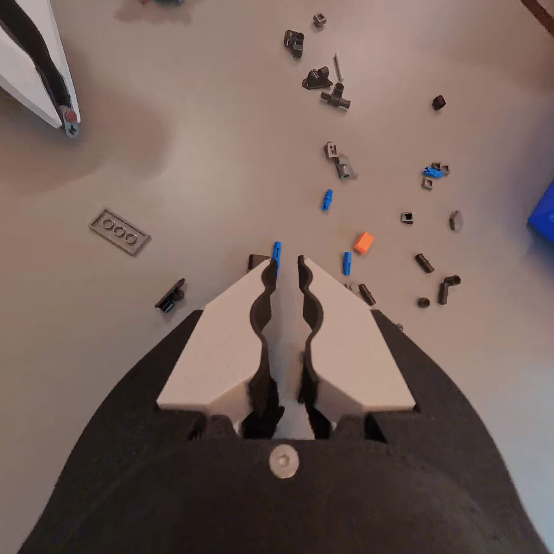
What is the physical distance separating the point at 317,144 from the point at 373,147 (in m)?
0.046

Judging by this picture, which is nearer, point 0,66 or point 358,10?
point 0,66

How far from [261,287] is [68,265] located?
0.427 ft

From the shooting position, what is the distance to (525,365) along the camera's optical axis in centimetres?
18.3

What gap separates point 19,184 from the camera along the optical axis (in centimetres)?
16.5

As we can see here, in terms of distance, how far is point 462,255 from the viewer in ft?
0.638

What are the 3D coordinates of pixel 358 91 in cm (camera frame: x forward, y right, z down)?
(21.1, 6.8, -15.2)

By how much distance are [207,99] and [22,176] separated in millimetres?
128

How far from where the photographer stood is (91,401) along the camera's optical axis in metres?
0.146

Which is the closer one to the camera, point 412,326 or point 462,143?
point 412,326

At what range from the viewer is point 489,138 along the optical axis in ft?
0.720

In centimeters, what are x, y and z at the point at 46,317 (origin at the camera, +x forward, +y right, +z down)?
(15.2, -13.2, 2.3)

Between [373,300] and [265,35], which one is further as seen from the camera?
[265,35]

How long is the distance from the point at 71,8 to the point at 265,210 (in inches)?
7.74

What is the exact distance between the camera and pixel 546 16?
25.8cm

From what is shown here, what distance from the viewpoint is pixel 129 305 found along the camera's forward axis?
159 millimetres

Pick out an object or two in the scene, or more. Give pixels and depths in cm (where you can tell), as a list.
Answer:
- grey table (196, 165): 18.2 cm
- blue pin (276, 257)
- orange brick (363, 242): 17.8 cm

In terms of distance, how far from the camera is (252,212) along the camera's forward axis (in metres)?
0.180
